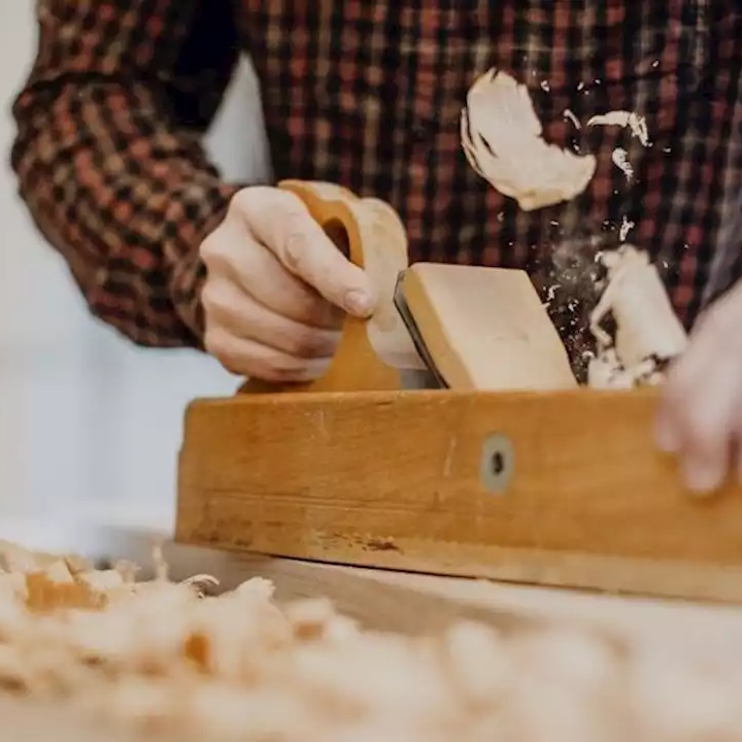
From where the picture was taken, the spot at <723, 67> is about 51.4 inches away.
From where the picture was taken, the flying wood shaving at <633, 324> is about 43.4 inches away.
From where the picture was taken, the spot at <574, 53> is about 50.3 inches away.
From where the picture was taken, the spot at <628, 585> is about 36.6 inches away.
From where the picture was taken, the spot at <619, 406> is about 36.2 inches away.
